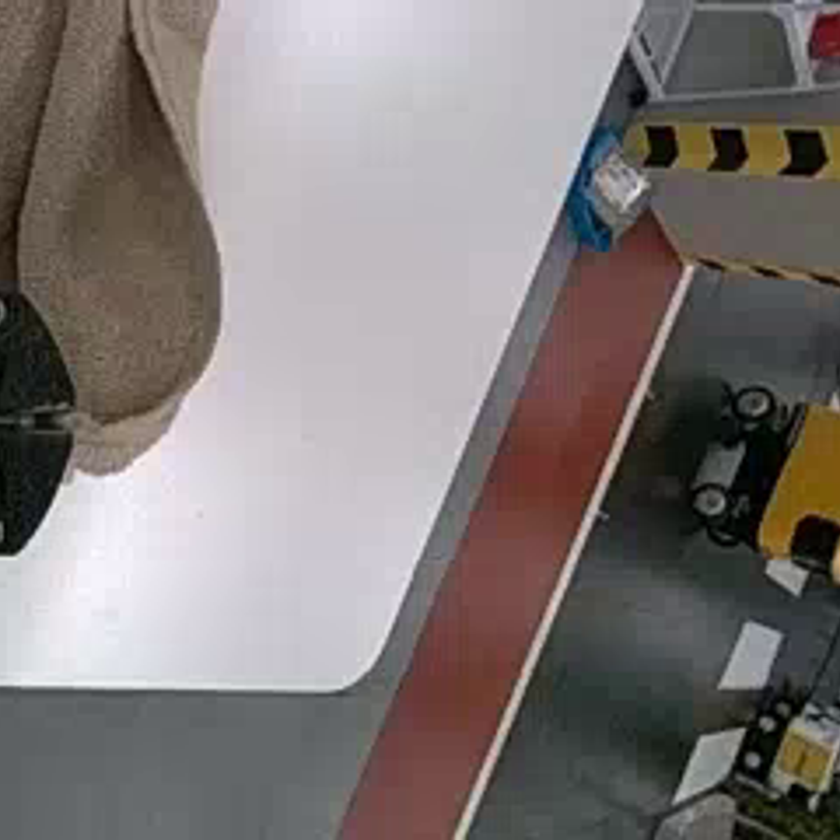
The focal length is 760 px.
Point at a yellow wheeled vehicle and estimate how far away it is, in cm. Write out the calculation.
Pixel: (803, 467)
Opposite edges: (770, 555), (821, 406)
Apparent span = √((821 − 770)² + (555 − 406)²) = 157 px
Actual span ≈ 74.7 cm
Depth = focal length × actual span / apparent span = 760 × 74.7 / 157 = 361.6 cm
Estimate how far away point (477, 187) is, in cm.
49.5
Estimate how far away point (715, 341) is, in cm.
343.5
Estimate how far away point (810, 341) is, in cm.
477.0
